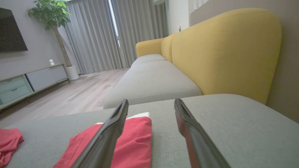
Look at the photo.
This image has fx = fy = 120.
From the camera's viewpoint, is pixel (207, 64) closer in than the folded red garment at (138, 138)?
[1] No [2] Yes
[1]
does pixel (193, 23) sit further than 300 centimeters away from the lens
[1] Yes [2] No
[2]
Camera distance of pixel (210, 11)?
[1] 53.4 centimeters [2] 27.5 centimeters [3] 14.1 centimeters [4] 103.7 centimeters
[4]
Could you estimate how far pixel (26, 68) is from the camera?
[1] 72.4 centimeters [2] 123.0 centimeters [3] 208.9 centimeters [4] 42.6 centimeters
[3]
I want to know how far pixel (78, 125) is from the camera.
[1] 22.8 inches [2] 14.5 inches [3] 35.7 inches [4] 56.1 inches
[2]
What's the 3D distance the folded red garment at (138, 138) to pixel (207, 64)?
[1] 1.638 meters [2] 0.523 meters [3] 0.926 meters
[2]
